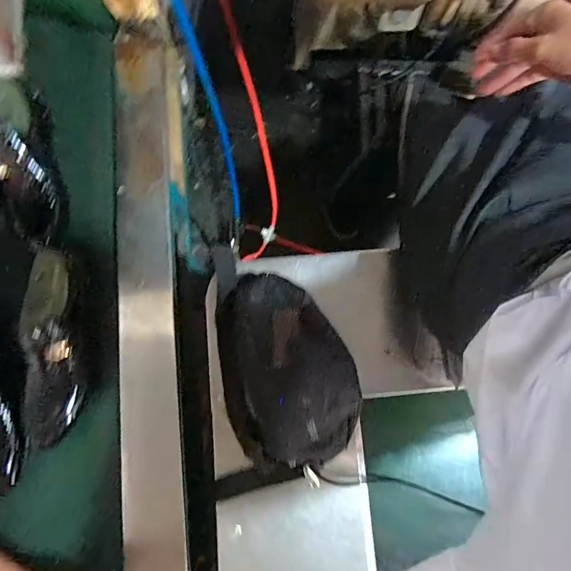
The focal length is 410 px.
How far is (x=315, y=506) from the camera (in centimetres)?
56.6

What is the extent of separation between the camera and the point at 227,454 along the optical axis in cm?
57.3

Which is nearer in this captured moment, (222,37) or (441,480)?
(441,480)

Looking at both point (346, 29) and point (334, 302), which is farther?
point (346, 29)

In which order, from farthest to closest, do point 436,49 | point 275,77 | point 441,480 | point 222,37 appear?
point 275,77
point 436,49
point 222,37
point 441,480

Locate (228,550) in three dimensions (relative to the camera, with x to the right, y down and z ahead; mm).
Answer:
(-75, 351, 542)

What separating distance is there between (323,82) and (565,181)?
3.928 ft

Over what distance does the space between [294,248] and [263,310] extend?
1.569 ft

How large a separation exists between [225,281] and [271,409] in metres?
0.197

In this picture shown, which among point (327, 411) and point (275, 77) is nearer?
point (327, 411)

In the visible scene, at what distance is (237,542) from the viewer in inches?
21.55

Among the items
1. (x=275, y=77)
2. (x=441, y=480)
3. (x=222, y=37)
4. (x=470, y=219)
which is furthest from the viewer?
(x=275, y=77)

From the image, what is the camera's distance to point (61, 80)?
0.654 metres

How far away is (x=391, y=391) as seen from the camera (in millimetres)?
597

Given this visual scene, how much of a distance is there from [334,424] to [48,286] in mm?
426

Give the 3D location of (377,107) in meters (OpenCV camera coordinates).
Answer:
(0.283, -0.551, 1.263)

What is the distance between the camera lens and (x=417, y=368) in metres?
0.602

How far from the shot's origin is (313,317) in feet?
1.862

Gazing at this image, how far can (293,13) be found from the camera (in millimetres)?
1233

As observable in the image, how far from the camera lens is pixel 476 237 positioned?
51.8 cm

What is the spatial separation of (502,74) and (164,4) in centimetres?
55.3

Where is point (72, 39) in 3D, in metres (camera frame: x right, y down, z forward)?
(-0.343, -0.396, 0.658)

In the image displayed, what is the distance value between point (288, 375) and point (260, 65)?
1264 mm
